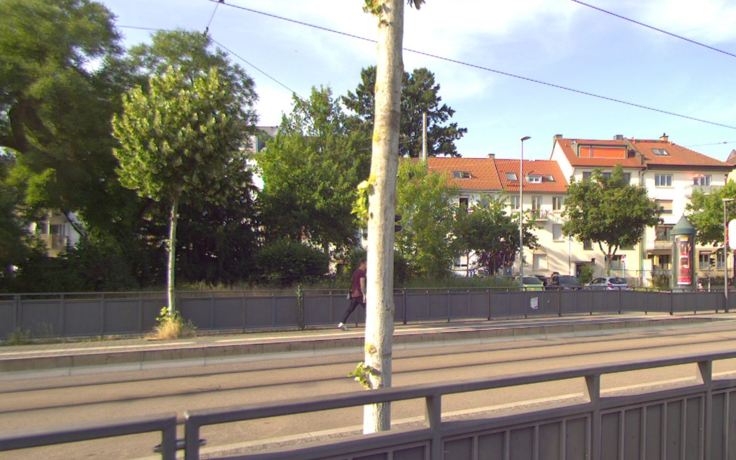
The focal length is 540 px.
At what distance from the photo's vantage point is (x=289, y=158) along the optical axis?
111ft

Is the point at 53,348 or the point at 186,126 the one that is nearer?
the point at 53,348

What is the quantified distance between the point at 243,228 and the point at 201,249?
233 centimetres

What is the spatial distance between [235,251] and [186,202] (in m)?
3.40

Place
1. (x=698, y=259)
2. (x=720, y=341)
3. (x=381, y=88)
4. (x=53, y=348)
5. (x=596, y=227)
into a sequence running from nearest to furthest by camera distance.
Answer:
(x=381, y=88) → (x=53, y=348) → (x=720, y=341) → (x=596, y=227) → (x=698, y=259)

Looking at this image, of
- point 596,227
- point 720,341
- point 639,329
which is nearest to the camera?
point 720,341

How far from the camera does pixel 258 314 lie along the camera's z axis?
1324 cm

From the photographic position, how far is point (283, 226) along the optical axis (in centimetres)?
2899

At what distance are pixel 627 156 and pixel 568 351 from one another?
54.0 meters

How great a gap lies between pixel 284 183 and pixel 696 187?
38057 mm

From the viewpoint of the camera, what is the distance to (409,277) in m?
26.9

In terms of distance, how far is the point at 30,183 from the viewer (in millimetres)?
23267

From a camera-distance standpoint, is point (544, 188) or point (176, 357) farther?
point (544, 188)

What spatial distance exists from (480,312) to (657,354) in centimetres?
659

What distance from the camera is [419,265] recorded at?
2955 centimetres

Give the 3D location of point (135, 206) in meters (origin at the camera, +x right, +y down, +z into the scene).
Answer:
(-10.17, -0.94, 25.50)

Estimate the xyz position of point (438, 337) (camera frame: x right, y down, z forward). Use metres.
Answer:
(1.60, 2.31, 11.92)

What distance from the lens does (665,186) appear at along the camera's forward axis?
56252 millimetres

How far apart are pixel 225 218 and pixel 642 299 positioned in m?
19.9

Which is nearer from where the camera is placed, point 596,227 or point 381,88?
point 381,88

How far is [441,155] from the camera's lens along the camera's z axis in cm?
6102

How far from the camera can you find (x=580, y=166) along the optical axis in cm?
5643

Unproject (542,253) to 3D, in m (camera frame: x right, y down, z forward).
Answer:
(18.85, 2.37, 56.26)
